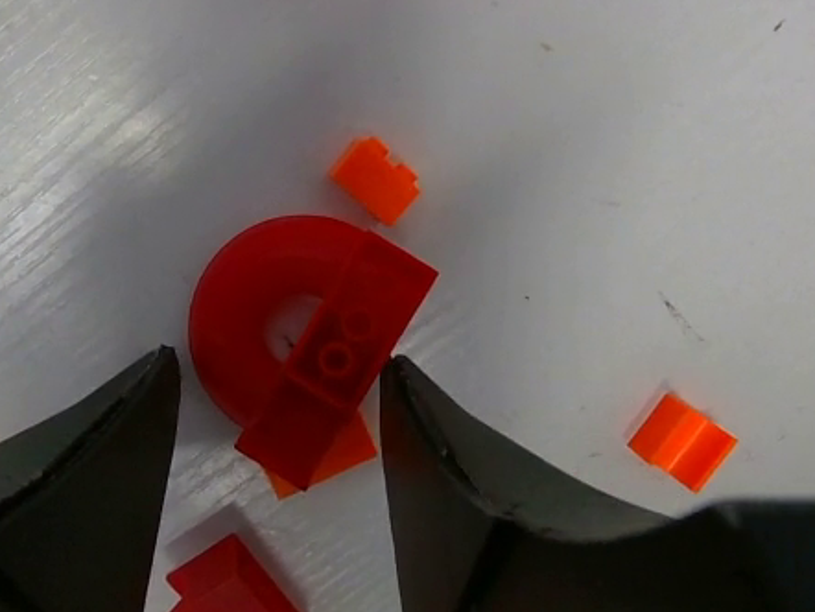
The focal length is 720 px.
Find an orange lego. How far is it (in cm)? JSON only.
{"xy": [679, 441], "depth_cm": 16.6}
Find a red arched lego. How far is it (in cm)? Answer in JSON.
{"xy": [294, 406], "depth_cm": 13.7}
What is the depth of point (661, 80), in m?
0.149
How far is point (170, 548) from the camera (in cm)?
16.3
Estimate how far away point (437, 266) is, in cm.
15.4
